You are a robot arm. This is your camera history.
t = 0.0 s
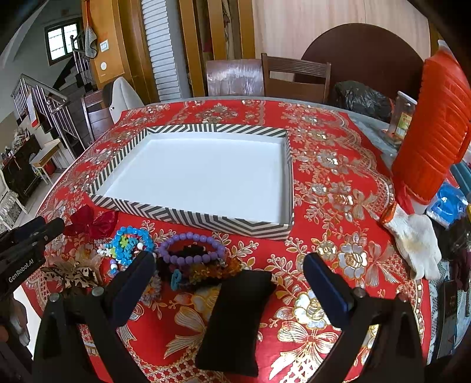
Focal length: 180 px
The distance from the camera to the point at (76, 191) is 31.8 cm.
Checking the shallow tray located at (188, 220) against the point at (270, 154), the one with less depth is the shallow tray located at (188, 220).
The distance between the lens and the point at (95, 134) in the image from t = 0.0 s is 96.5 cm.
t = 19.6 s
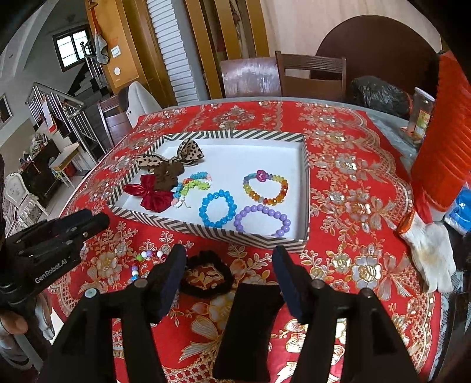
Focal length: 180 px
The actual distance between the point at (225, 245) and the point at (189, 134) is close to 27.6 cm.
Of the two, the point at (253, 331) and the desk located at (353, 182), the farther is the desk located at (353, 182).
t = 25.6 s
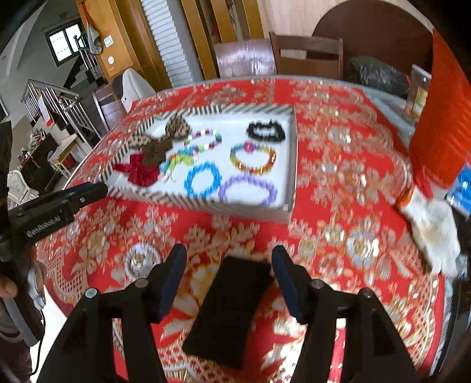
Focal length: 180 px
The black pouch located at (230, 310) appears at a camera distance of 13.6 cm.
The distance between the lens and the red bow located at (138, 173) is 28.1 cm.
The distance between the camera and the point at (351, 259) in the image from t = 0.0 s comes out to 18.2 cm.
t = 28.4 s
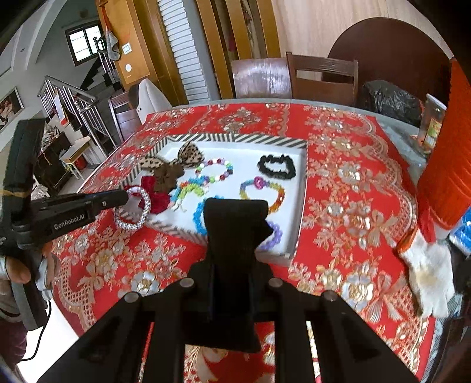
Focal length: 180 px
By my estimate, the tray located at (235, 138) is 35.4 cm from the camera.
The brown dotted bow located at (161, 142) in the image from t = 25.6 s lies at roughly 32.9 cm from the camera.
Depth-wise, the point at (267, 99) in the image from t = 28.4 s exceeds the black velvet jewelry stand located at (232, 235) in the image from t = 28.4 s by 47.5 cm.
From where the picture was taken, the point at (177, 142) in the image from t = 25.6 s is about 34.2 cm away.
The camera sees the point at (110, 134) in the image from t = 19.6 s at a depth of 105.9 cm.
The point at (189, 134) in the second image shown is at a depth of 39.0 cm.
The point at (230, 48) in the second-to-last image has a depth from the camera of 75.9 cm.
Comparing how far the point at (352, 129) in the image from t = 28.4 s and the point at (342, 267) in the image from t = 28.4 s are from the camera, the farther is the point at (352, 129) in the image from t = 28.4 s.
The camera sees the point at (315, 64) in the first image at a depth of 67.4 cm.
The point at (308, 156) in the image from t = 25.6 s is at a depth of 25.5 cm.
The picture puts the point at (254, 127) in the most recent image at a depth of 43.7 cm.
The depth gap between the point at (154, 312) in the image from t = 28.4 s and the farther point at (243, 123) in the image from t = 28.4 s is 39.5 cm.
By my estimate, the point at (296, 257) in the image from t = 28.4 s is 20.5 cm from the camera.
